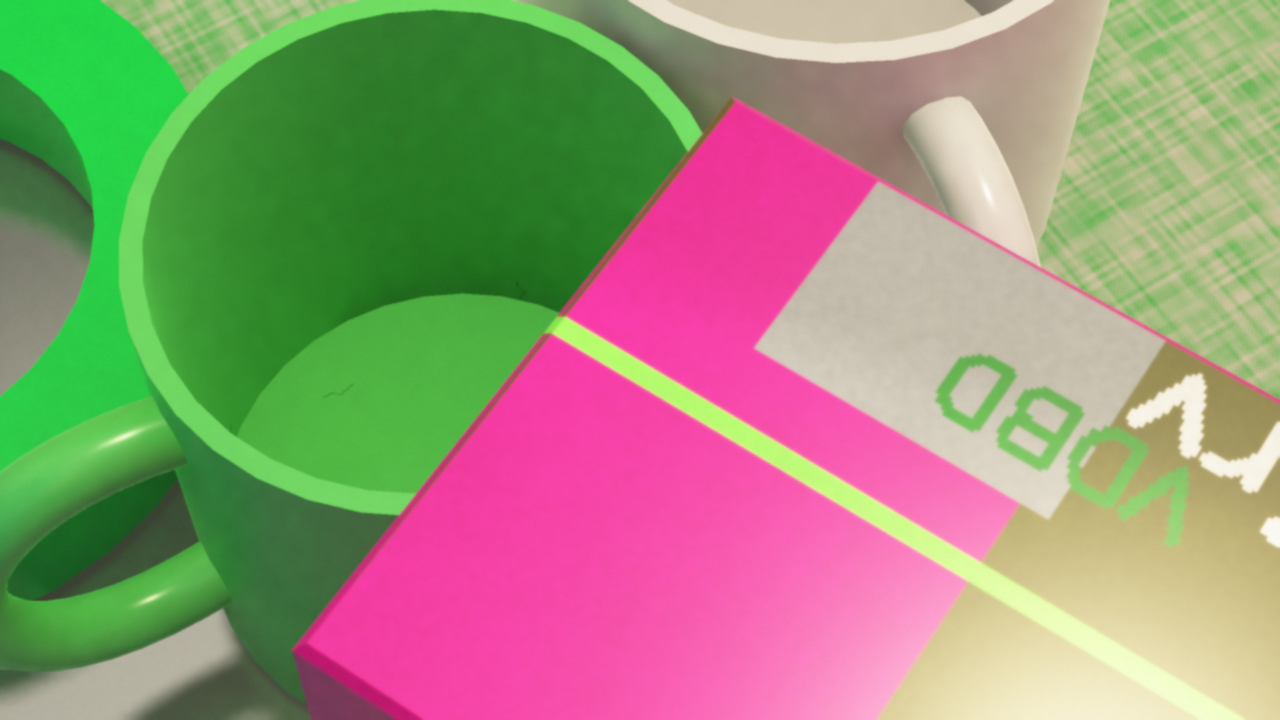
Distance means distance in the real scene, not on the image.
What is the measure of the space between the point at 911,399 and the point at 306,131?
19.0cm

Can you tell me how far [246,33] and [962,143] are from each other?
152mm

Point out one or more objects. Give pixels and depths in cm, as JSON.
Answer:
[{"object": "mug", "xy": [335, 301], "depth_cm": 39.8}]

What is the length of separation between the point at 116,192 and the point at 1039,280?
0.766 ft

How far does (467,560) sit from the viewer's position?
17.7 cm

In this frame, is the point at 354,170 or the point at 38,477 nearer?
the point at 38,477

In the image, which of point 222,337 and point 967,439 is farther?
point 222,337

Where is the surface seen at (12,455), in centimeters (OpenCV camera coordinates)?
(-9.1, 1.4, 37.1)

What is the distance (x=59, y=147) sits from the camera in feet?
1.354

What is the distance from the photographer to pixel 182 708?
38.0cm

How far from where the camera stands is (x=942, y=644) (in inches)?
6.86

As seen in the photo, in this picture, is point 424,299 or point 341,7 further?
point 424,299

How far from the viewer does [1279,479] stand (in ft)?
0.592

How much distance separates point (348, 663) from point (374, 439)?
223 millimetres

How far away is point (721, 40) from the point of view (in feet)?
1.086

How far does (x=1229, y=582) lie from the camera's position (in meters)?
0.177

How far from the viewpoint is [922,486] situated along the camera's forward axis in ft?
0.590

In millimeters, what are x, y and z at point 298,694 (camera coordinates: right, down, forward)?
(-50, 49, 376)
